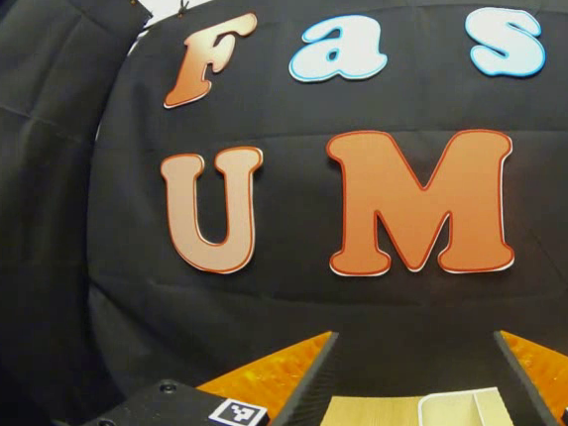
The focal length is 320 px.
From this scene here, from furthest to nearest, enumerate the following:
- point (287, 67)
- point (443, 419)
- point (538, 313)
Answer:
point (287, 67) → point (538, 313) → point (443, 419)

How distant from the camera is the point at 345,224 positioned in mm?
611

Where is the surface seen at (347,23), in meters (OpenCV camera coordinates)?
(0.105, -0.507, 0.623)

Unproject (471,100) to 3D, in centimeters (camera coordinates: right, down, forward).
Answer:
(35.8, -26.2, 51.4)

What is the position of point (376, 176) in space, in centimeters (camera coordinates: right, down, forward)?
(17.5, -7.9, 58.3)

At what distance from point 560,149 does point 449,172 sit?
258 mm

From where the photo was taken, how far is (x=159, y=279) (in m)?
0.813

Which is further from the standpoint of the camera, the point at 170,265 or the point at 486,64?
the point at 170,265

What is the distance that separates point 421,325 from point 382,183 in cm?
33.9

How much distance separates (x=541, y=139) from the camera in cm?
45.9

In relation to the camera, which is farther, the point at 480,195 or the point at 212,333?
the point at 212,333

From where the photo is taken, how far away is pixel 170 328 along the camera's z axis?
0.811 m

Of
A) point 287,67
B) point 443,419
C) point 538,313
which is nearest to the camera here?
point 443,419

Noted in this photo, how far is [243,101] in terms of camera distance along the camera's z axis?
0.713m

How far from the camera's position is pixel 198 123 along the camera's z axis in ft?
2.493

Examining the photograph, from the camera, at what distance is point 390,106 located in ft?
1.907

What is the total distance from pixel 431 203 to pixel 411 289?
199 millimetres

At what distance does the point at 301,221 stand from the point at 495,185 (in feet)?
1.301

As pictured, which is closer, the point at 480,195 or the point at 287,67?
the point at 480,195

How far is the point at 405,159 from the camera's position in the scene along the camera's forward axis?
565 mm

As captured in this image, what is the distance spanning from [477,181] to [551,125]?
0.227 metres

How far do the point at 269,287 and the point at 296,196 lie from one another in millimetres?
233

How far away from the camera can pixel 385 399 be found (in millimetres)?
626
